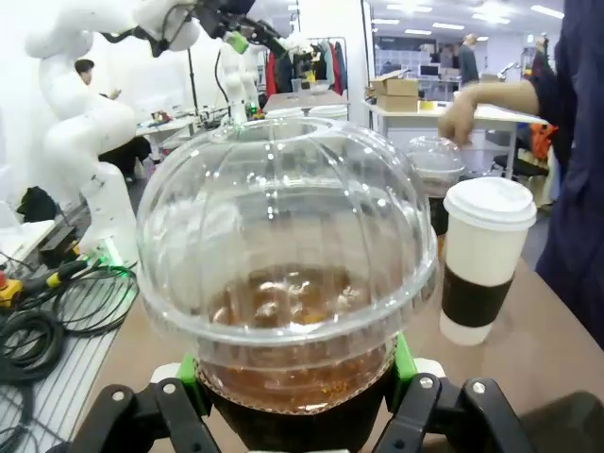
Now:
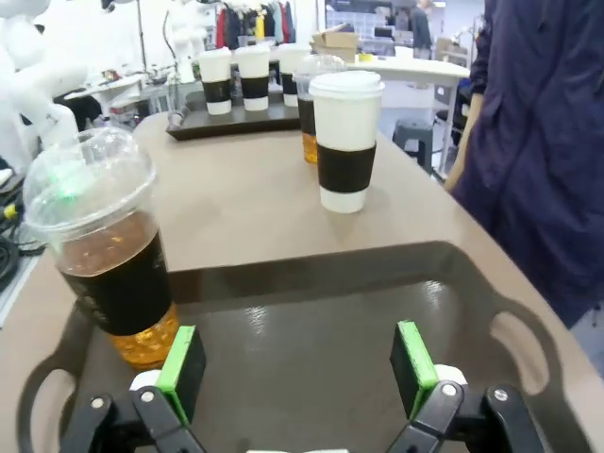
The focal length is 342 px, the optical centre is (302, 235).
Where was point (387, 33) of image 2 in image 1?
[433, 71]
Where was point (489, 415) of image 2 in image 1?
on the gripper
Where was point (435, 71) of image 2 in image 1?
[496, 117]
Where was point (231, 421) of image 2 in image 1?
out of view
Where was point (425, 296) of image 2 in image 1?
out of view
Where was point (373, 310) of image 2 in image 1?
out of view
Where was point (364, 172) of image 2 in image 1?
[496, 303]
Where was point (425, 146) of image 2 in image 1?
hidden
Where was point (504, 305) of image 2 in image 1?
out of view
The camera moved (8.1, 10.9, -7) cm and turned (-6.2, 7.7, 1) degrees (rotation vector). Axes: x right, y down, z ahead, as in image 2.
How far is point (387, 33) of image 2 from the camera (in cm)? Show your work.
Match in image 1: (433, 71)
Lens distortion: too large to triangulate
Depth ≈ 517.7 cm
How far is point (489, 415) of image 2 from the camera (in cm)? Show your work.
Match in image 1: it moves with the camera, so can't triangulate
Depth ≈ 8.0 cm
